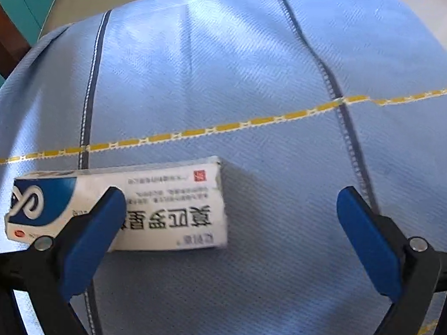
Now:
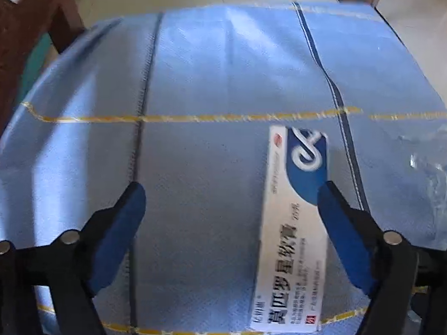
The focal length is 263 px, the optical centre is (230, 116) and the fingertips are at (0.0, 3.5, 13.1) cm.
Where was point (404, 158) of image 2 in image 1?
[427, 151]
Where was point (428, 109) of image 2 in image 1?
out of view
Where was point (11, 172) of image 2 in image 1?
out of view
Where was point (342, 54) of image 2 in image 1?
[332, 24]
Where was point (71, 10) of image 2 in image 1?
[7, 31]
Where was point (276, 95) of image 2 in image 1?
[251, 93]
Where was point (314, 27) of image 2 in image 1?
out of view
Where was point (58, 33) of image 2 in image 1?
out of view
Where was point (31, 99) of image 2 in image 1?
out of view
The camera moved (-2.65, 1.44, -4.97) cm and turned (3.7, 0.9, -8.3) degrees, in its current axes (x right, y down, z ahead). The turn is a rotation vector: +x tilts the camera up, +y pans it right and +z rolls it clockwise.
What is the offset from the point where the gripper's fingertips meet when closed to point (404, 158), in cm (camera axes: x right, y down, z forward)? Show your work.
In image 1: (427, 151)
Lens distortion: too large to triangulate
Estimated depth: about 17.9 cm
Right of the camera: about 14.2 cm
Down from the camera: about 3.4 cm
From the fingertips = (right, down, depth) - fingertips = (14.2, 3.4, 17.9) - (0.0, 3.5, 13.1) = (14.2, -0.1, 4.8) cm
Would the fingertips close on that exact spot? no
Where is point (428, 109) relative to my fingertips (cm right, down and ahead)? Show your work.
In image 1: out of view, so can't triangulate
Estimated depth: about 20.8 cm
Right of the camera: about 19.9 cm
Down from the camera: about -0.7 cm
From the fingertips = (right, down, depth) - fingertips = (19.9, -0.7, 20.8) - (0.0, 3.5, 13.1) = (19.9, -4.2, 7.7) cm
Would the fingertips close on that exact spot? no
